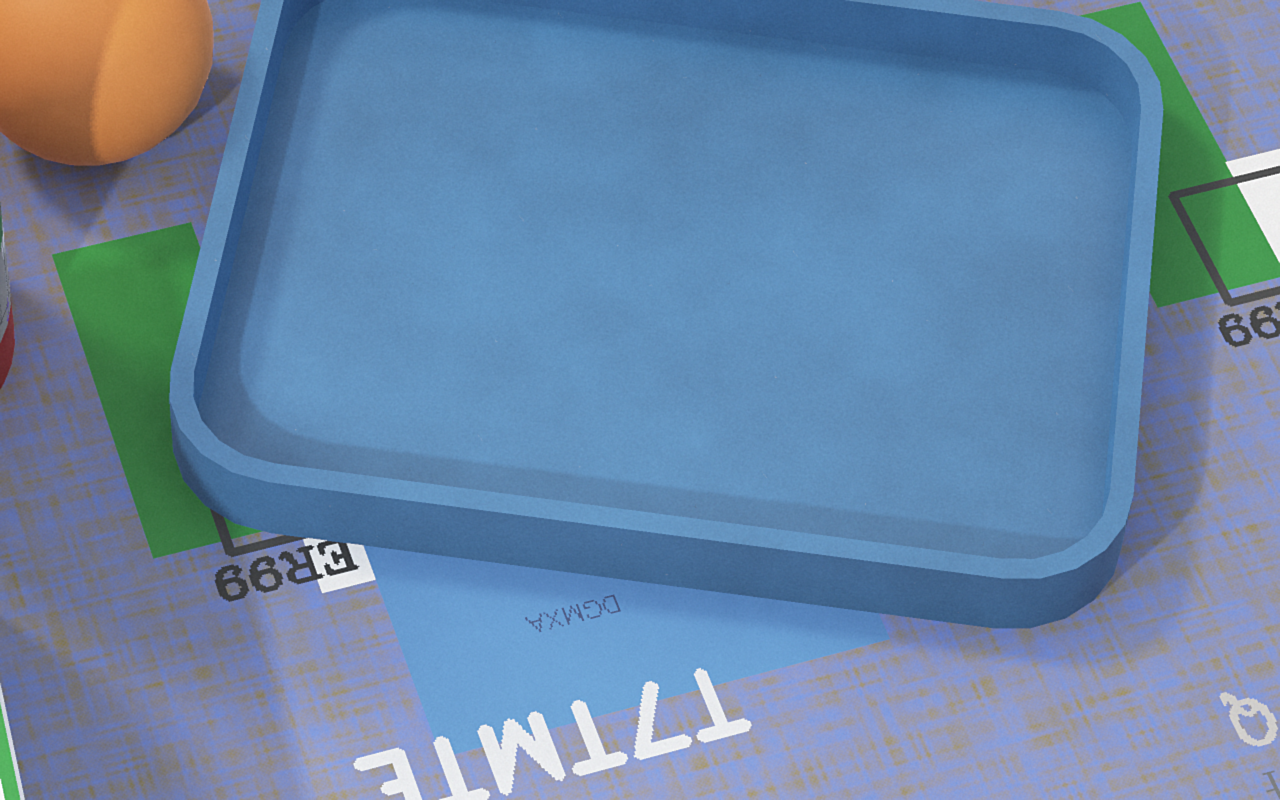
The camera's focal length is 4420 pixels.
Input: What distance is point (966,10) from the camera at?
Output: ~42.6 inches
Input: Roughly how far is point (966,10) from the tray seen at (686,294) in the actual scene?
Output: ~4.1 inches
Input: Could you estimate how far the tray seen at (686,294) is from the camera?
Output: ~41.2 inches
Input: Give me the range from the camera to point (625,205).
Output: ~41.8 inches
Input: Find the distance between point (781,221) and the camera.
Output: ~41.7 inches
